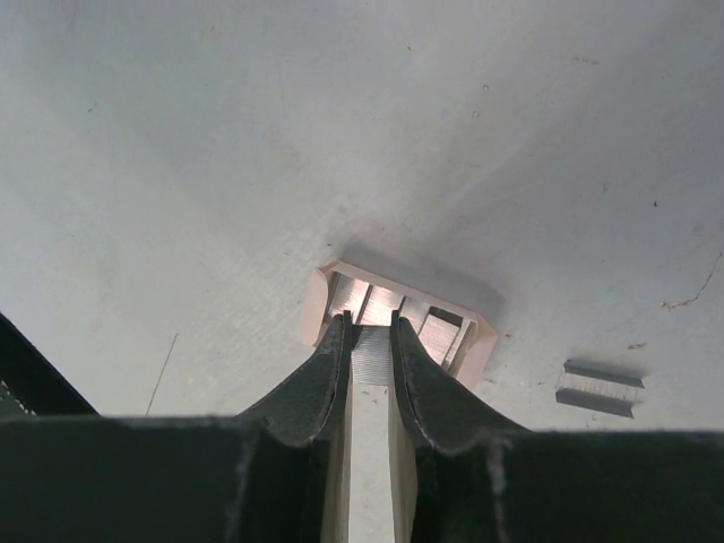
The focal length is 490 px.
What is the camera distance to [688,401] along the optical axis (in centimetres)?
16.2

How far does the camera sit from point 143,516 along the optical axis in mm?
30

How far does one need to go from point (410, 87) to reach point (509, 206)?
50mm

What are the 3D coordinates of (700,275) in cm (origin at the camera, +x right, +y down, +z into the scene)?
(10.6, 0.1, 14.8)

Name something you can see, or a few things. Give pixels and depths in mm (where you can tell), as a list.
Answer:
- grey staple strip [371, 360]
- staples [601, 387]: 168 mm
- table [119, 136]: 190 mm
- open stapler [315, 307]: 173 mm

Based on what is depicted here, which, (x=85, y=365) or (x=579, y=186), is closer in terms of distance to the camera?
(x=579, y=186)

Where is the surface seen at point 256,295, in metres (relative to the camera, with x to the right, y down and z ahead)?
(-0.042, 0.010, 0.196)

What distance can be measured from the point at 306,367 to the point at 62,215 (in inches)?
6.50

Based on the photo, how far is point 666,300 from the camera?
153mm

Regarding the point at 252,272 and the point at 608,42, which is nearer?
the point at 608,42

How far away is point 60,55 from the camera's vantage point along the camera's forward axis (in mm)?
186

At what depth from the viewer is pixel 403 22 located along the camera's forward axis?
0.149m

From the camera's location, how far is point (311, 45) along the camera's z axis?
0.521 ft

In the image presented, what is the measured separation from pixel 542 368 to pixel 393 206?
79 millimetres

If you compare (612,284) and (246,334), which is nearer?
(612,284)

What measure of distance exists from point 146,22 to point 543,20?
0.133 m

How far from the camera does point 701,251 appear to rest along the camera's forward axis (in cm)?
14.6

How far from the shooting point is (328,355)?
10.7 cm
